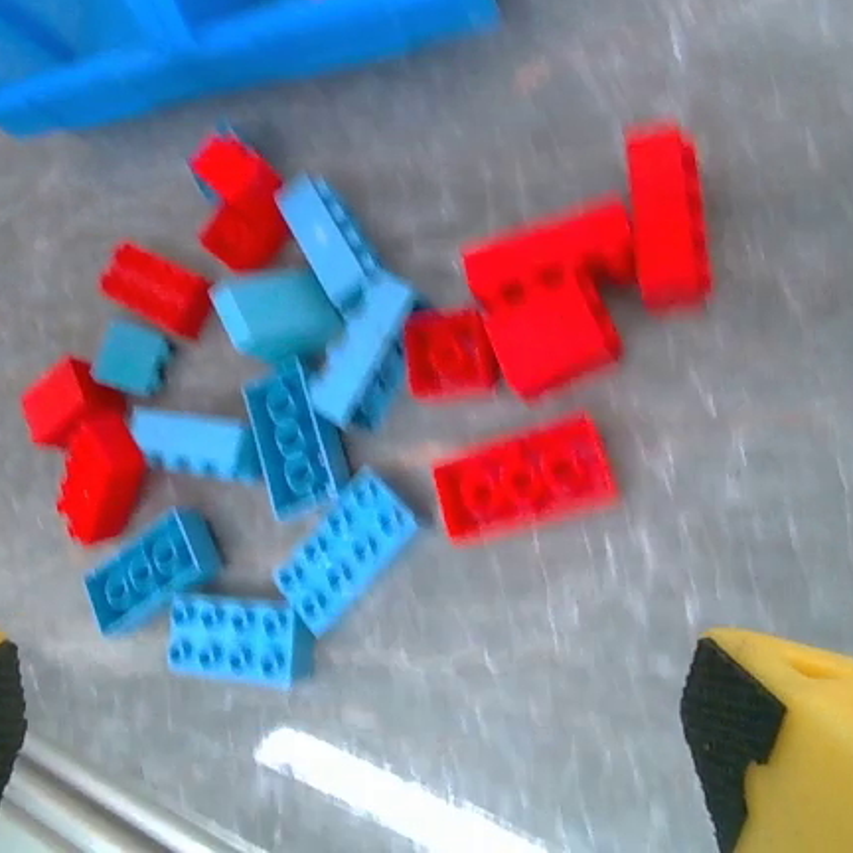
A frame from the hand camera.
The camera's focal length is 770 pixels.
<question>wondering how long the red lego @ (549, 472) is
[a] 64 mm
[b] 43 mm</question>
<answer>[a] 64 mm</answer>
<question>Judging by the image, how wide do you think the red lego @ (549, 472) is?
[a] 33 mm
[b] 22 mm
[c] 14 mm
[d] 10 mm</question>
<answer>[a] 33 mm</answer>
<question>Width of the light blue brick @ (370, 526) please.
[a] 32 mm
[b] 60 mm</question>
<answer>[a] 32 mm</answer>
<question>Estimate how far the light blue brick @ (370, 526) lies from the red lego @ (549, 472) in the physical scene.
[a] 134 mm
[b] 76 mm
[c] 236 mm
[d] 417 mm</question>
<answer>[b] 76 mm</answer>
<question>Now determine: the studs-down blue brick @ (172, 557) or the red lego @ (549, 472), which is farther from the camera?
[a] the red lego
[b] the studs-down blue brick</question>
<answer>[b] the studs-down blue brick</answer>
